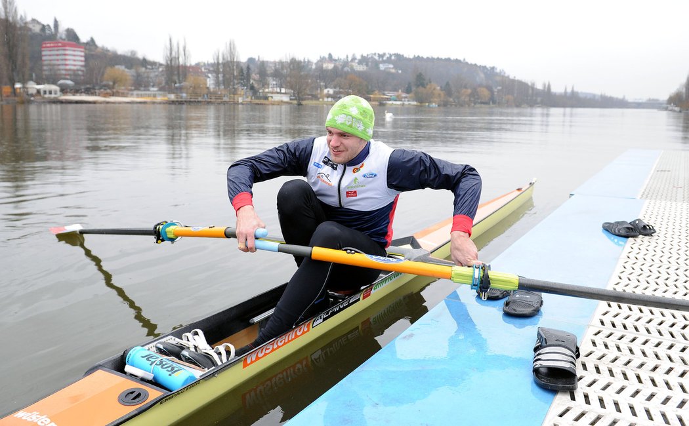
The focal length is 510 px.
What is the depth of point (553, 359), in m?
2.822
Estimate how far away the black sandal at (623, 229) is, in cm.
572.3
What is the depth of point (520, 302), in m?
3.846
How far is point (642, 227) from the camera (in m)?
5.707
